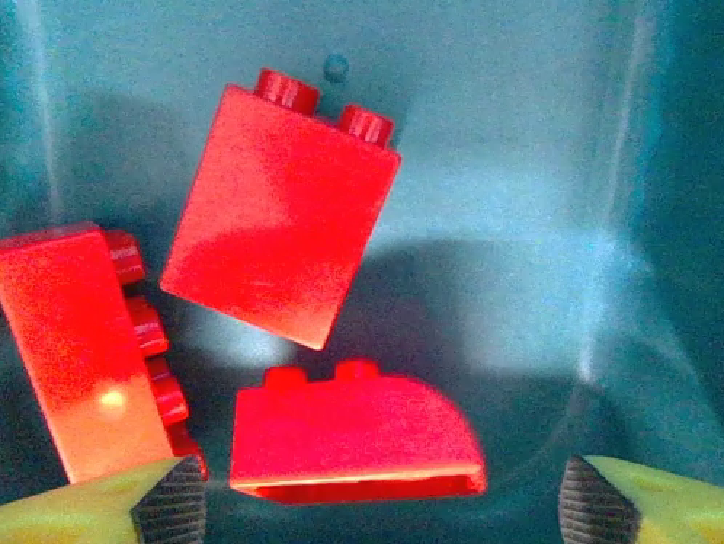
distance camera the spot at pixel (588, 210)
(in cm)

Approximately 12.8 cm

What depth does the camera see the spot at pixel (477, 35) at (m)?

Approximately 0.119 m

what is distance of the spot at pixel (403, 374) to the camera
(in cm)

Approximately 14.0 cm

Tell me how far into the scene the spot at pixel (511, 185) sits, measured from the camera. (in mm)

Approximately 127 mm

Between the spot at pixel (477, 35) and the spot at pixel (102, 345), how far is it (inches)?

Approximately 3.8 in

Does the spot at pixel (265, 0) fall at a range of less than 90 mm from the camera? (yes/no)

No

